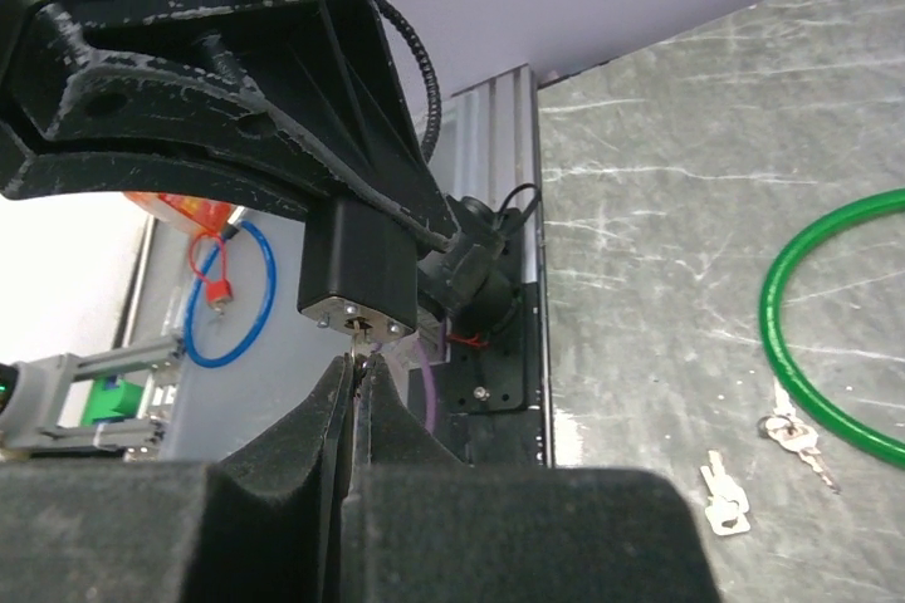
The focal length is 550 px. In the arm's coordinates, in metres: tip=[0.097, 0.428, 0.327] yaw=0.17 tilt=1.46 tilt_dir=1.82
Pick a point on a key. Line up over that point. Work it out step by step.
Key: at (796, 436)
Where the gripper would land: (638, 532)
Gap right in the image: about 0.106 m
Gap up in the image: about 0.047 m
Image right, in the arm's axes = (cos(yaw), sin(yaw)) = (cos(0.17), sin(0.17)) = (0.986, 0.169)
Image up, in the arm's axes = (-sin(yaw), cos(yaw)) = (-0.169, 0.986)
Move = gap right * image right + gap up * image up = 0.106 * (0.986, 0.169) + 0.047 * (-0.169, 0.986) = (0.097, 0.064) m
Goal = tip + move = (0.097, 0.428) + (0.097, 0.064) = (0.194, 0.492) m
Distance to move = sqrt(0.097^2 + 0.064^2) = 0.116 m
Lined up before the move (within 0.02 m)? 0.116 >= 0.02, so no
